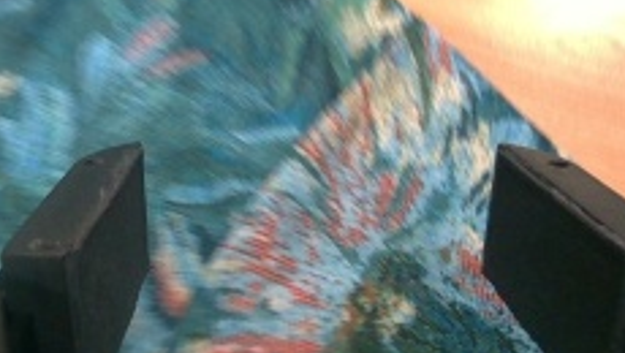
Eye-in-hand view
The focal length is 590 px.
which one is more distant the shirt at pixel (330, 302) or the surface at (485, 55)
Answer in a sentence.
The surface at (485, 55) lies farther out.
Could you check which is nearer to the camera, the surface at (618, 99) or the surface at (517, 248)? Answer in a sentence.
The closer one is the surface at (517, 248).
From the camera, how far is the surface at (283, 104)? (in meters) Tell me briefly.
Depth: 0.136 m.
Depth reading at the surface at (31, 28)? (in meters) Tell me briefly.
Somewhere near 0.153 m.
